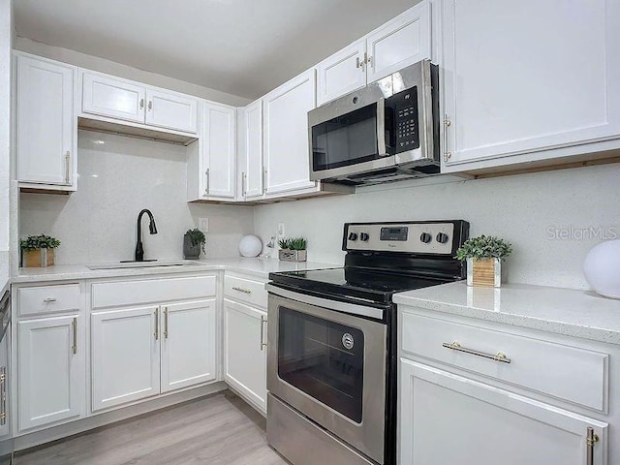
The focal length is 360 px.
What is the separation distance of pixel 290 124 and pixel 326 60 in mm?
456

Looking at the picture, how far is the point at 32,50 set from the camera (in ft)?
7.63

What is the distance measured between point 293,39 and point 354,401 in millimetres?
2126

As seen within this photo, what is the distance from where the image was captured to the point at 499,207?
160cm

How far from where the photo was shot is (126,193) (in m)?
2.65

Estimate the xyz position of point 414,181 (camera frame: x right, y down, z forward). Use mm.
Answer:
(567, -277, 1938)

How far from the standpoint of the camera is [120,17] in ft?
6.78

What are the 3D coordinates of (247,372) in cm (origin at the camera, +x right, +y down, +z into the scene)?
(-38, 84, 215)

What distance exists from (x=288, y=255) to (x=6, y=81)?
189cm

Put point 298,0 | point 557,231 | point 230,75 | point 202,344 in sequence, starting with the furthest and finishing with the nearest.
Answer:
1. point 230,75
2. point 202,344
3. point 298,0
4. point 557,231

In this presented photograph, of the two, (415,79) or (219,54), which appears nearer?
(415,79)

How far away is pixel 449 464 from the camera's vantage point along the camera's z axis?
1122 millimetres

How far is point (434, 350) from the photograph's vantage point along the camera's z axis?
45.6 inches

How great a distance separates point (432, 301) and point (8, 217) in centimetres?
213

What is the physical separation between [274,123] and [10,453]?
6.91 feet

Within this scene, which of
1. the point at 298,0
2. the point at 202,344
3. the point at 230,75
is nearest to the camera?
the point at 298,0

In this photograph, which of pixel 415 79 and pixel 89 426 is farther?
pixel 89 426

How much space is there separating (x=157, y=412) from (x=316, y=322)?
1417 mm

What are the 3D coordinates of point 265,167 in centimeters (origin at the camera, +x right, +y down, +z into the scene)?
(-31, -47, 254)

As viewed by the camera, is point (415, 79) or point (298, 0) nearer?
point (415, 79)

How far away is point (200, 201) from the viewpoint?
2.94 metres

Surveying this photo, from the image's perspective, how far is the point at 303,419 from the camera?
5.30ft

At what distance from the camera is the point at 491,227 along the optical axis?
5.32 ft
